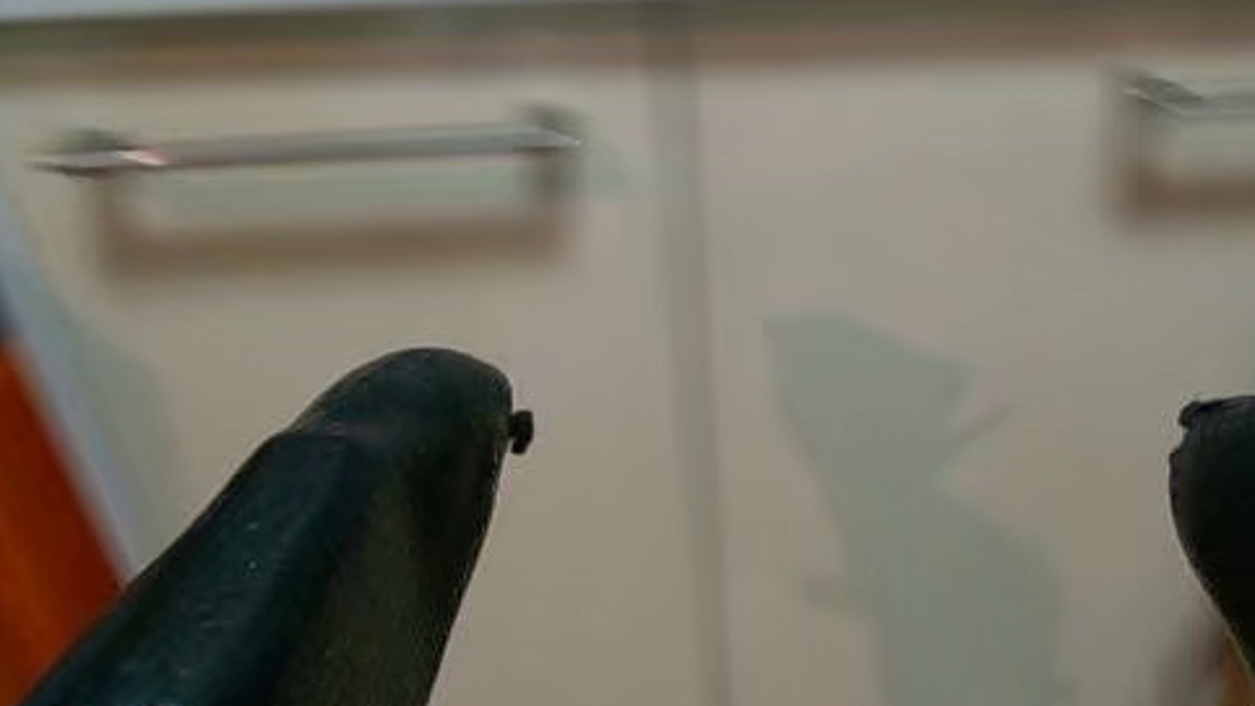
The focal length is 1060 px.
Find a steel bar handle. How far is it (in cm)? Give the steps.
Location: (95, 157)
Edge pixels: (34, 159), (570, 131)
Apparent size = √((570 − 34)² + (159 − 131)²) = 537 px
True size ≈ 21.2 cm
Depth = focal length × true size / apparent size = 1060 × 21.2 / 537 = 41.8 cm
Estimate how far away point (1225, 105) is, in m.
0.454
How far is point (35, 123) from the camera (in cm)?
41.4
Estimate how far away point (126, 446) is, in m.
0.493
